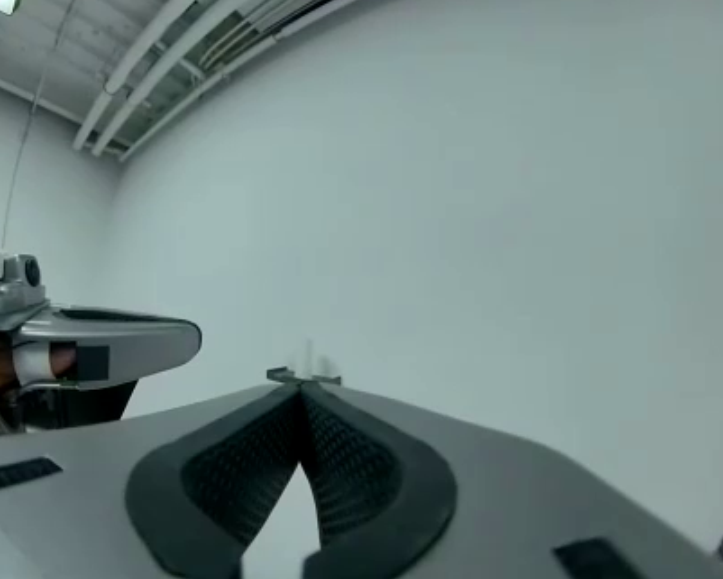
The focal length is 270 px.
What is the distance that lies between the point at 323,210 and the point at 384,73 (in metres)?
0.487

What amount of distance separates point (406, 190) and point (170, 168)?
135.7 centimetres

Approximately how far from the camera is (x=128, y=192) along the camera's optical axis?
1.440m

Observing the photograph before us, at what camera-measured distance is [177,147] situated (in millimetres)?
1195

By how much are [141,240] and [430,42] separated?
1672 mm

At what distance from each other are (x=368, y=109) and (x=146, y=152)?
1.733 meters

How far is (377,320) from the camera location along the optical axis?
0.656 meters

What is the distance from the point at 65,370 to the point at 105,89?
1.927 m

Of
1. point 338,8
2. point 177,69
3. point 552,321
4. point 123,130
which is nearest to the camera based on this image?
point 552,321

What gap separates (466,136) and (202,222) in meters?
1.001

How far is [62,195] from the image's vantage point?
1.227 meters

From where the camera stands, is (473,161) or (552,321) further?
(473,161)

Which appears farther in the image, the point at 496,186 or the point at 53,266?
the point at 53,266

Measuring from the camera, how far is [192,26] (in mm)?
722

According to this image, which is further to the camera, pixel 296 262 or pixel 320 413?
pixel 296 262

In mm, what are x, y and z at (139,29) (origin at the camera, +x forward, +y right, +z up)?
(841, -1248, 1545)

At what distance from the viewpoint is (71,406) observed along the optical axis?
0.338 ft

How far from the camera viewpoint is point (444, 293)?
60.2 centimetres

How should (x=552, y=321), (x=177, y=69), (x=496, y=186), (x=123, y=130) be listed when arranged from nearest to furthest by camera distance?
(x=552, y=321) → (x=496, y=186) → (x=177, y=69) → (x=123, y=130)

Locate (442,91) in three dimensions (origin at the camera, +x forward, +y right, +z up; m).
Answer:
(0.634, 0.244, 0.524)

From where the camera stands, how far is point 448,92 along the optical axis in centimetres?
62.8

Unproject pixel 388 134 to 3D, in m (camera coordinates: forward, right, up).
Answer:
(0.688, 0.088, 0.421)

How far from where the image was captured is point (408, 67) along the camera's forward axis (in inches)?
26.69
